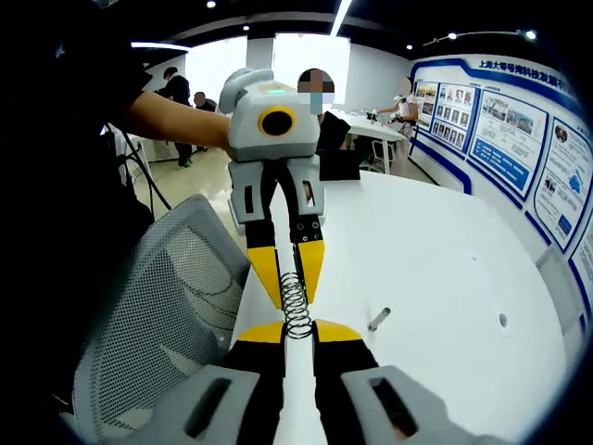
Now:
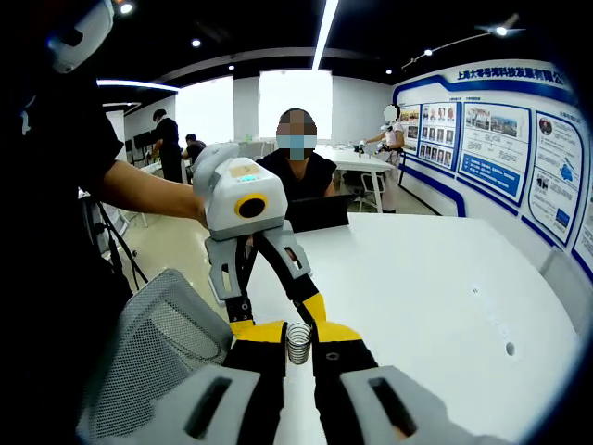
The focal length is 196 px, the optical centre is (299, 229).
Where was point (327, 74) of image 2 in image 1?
[345, 41]
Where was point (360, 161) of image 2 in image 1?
[373, 128]
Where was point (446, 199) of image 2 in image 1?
[453, 179]
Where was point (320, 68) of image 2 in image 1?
[338, 34]
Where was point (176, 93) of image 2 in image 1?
[186, 52]
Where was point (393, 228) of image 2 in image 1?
[401, 191]
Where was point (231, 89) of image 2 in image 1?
[244, 49]
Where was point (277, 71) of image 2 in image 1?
[294, 34]
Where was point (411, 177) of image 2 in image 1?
[422, 152]
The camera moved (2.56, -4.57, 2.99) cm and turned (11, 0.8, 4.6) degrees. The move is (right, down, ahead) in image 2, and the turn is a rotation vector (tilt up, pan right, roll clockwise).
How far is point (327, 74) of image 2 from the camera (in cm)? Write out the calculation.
Match in image 1: (345, 41)
Lens distortion: too large to triangulate
Depth ≈ 342.4 cm
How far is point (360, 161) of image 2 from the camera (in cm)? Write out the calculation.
Match in image 1: (373, 128)
Lens distortion: too large to triangulate
Depth ≈ 206.6 cm
